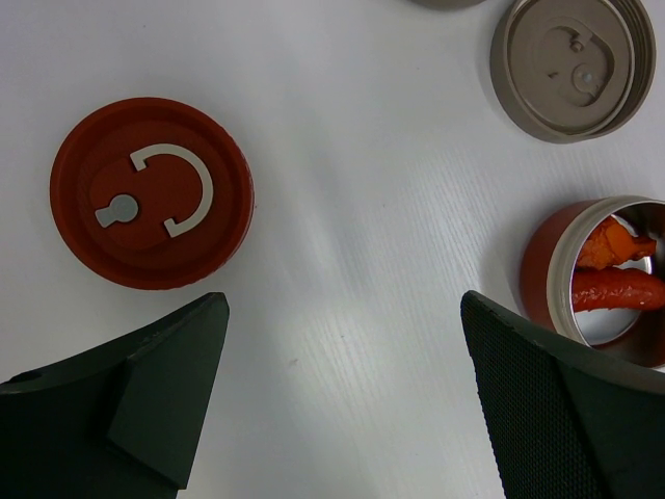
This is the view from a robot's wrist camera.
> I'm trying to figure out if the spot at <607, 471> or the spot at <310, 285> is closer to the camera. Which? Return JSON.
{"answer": "spot at <607, 471>"}
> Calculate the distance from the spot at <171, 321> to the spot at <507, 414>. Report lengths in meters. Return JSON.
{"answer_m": 0.095}
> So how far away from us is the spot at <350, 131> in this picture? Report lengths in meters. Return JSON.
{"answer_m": 0.272}
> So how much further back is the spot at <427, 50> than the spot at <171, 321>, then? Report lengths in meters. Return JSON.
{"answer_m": 0.165}
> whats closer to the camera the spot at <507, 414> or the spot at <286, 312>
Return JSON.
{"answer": "spot at <507, 414>"}
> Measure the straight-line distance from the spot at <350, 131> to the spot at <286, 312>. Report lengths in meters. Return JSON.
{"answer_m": 0.129}
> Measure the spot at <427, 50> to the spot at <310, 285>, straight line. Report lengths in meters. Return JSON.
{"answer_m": 0.180}
